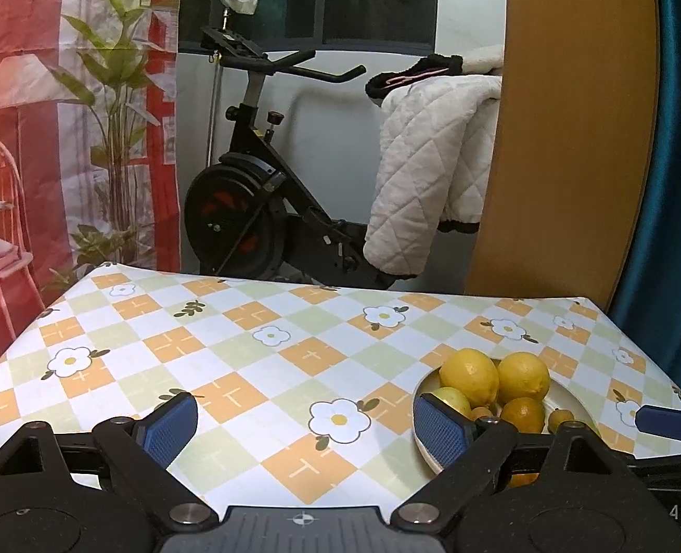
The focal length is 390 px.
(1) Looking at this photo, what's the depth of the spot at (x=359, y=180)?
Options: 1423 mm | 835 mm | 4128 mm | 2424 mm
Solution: 1423 mm
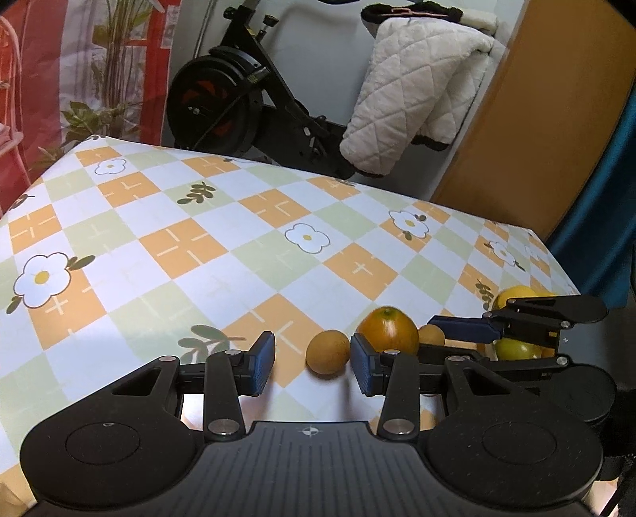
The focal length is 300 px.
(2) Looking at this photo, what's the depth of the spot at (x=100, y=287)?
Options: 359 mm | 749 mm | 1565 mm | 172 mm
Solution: 172 mm
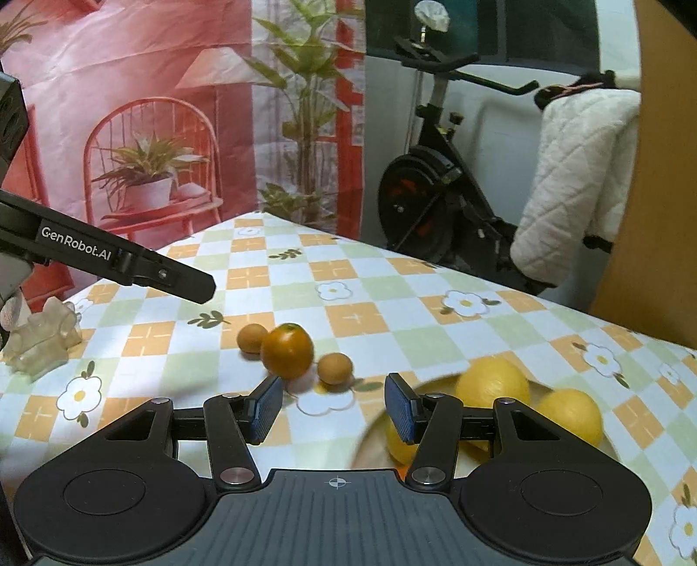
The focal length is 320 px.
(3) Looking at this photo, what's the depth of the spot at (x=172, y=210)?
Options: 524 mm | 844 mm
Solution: 844 mm
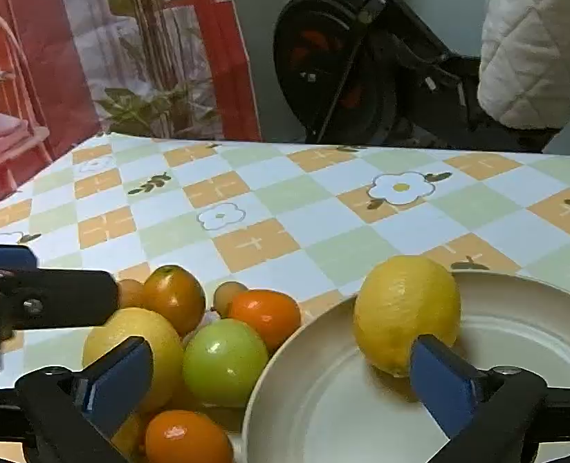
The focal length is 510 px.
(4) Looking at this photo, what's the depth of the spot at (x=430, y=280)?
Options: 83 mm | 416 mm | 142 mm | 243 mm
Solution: 243 mm
